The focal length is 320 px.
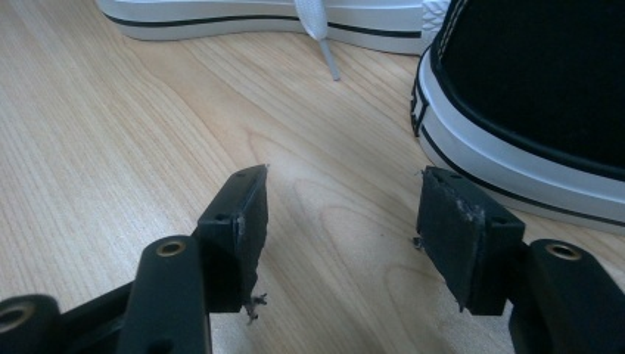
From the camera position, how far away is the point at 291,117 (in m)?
0.136

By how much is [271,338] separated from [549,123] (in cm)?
9.5

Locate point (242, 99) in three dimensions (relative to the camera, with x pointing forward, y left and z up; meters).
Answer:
(0.144, 0.031, 0.035)

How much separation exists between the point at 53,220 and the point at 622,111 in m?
0.180

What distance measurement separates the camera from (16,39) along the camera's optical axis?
0.184 meters

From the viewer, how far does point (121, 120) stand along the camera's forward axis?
0.146m

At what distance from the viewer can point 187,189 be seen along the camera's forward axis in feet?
0.410

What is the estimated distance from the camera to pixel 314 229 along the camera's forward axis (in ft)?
0.367

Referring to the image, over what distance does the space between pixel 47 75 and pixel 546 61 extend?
21.5 centimetres

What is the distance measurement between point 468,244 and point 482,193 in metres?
0.014

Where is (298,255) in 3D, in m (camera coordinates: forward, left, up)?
(0.108, 0.005, -0.027)

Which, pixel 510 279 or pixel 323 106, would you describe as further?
pixel 323 106

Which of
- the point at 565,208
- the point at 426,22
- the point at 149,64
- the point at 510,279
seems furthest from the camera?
the point at 149,64

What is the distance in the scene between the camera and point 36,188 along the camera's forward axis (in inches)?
5.22

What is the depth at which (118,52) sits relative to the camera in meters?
0.169

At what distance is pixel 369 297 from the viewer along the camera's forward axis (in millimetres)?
100

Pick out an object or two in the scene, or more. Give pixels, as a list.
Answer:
- loose white lace [320, 33]

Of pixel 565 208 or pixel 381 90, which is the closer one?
pixel 565 208
